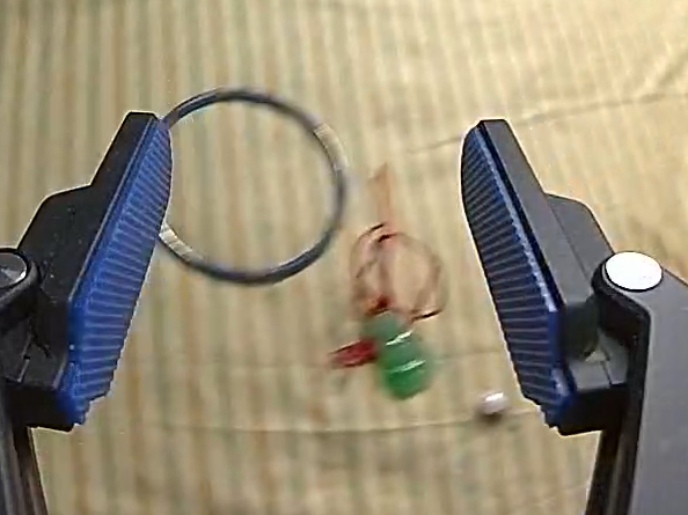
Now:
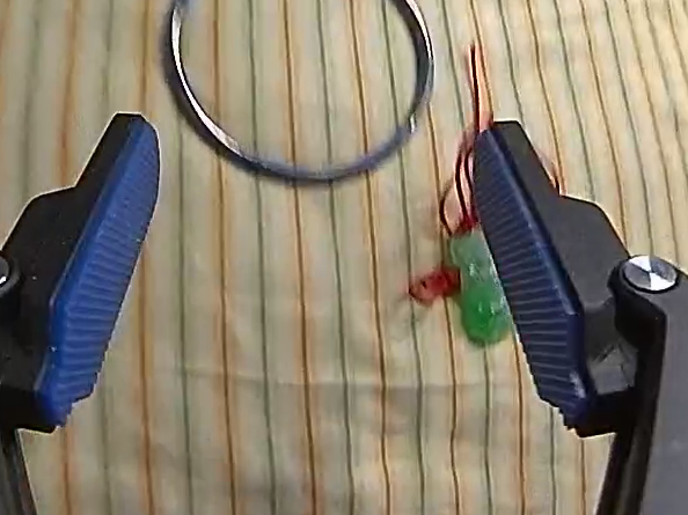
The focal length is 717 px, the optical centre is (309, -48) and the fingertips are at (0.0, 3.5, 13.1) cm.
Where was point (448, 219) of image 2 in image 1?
[364, 304]
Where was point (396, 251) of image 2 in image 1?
[324, 330]
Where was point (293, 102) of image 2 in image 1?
[238, 221]
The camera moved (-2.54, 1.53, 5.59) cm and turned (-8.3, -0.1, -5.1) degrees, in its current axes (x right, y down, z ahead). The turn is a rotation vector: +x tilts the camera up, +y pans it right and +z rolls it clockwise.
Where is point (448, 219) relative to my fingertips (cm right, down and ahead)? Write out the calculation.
Same point in image 1: (364, 304)
Lens distortion: significant, but it mostly cancels in the depth
Corrected for the turn = (364, 304) rotated by (8.3, 0.1, 5.1) degrees = (337, 186)
Disparity in x = 337 - 448 = -111 px
Pixels from centre = 337 - 309 = 28 px
Depth = (focal length · move right - pixels from centre · move ahead) / disparity = (717 · (-2.54) - 28 · 5.59) / (-111) = (-1821.18 - 156.52) / (-111) = -1977.7 / (-111) = 17.8 cm
Right of the camera ≈ 3.7 cm
Down from the camera ≈ 7.1 cm
Offset = (right, down, depth) - fingertips = (3.7, 7.1, 17.8) - (0.0, 3.5, 13.1) = (3.7, 3.6, 4.7) cm
Between the fingers? no
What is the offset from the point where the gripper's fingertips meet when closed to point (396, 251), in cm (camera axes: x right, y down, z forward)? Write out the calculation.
Same point in image 1: (324, 330)
Lens distortion: too large to triangulate
Depth ≈ 16.5 cm
Right of the camera ≈ 2.2 cm
Down from the camera ≈ 7.4 cm
Offset = (right, down, depth) - fingertips = (2.2, 7.4, 16.5) - (0.0, 3.5, 13.1) = (2.2, 3.9, 3.4) cm
Between the fingers? no
